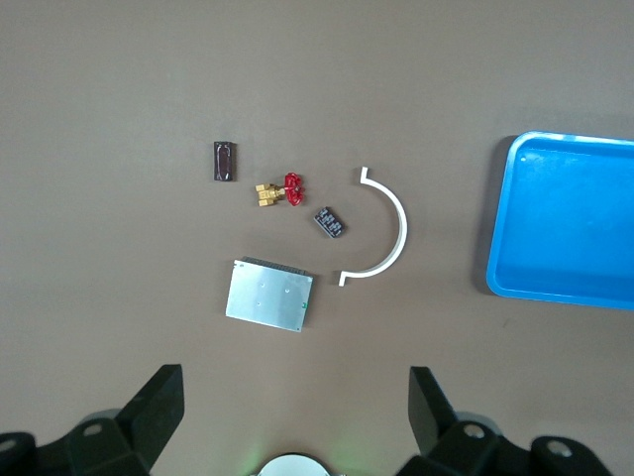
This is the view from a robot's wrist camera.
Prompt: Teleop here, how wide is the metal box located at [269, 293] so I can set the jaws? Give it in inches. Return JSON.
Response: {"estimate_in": 5.1}

